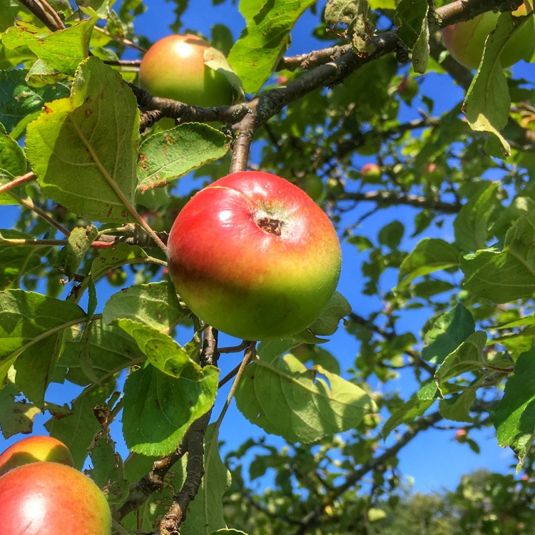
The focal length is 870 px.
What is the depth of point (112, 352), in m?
0.410
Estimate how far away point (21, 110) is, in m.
0.426
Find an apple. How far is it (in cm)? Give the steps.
Position in the image: (254, 256)
Edge pixels: (179, 214), (328, 299)
Span in pixels = sqrt((328 - 179)^2 + (299 - 214)^2) = 172 px
Physical span ≈ 6.7 cm
Distance from the camera = focal length * physical span / span in pixels = 870 * 6.7 / 172 = 33.9 cm
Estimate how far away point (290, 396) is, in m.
0.473
